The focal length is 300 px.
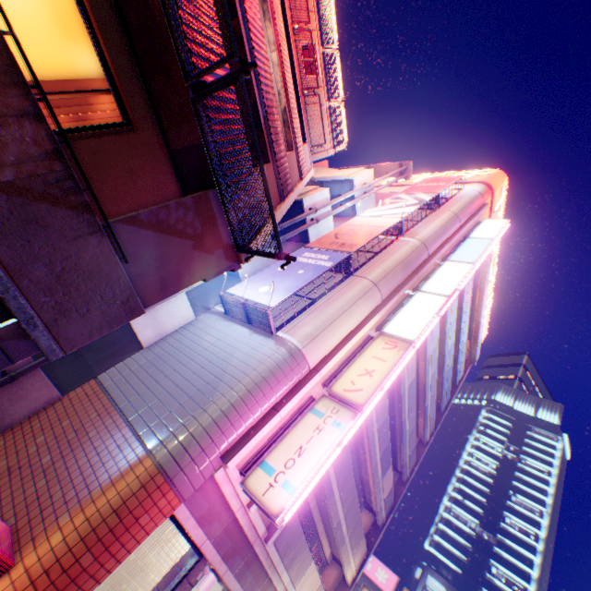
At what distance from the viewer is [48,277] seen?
3.44 metres

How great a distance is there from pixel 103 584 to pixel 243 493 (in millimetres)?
12558

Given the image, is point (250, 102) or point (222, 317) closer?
point (250, 102)

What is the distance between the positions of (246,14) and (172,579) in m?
13.8

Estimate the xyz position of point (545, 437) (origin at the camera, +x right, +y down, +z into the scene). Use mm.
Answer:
(47575, 26997, 56281)

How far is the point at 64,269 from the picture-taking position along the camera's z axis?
11.6ft

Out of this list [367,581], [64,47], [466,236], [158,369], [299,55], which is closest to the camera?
[64,47]

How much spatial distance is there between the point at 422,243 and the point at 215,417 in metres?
12.1

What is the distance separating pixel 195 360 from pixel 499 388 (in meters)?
78.8

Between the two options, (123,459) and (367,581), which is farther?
(367,581)

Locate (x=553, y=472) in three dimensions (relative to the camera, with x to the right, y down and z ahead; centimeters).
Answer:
(4457, 3054, 5103)

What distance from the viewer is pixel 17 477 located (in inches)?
261

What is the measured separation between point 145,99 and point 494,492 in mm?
68553

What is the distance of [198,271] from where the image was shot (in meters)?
4.93

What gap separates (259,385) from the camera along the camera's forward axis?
26.3ft

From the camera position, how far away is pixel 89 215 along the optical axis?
3604 mm

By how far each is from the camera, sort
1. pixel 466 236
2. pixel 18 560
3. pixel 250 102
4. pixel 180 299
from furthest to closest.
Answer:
pixel 466 236 → pixel 180 299 → pixel 250 102 → pixel 18 560

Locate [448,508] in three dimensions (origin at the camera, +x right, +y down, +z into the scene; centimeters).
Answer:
(2557, 3561, 4944)

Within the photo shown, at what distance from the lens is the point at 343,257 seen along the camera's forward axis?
11.6 metres

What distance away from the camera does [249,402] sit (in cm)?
773

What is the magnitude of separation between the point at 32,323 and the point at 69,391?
7.26 m

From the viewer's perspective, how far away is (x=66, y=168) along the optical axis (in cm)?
336

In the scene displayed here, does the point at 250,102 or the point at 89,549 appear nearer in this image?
the point at 89,549
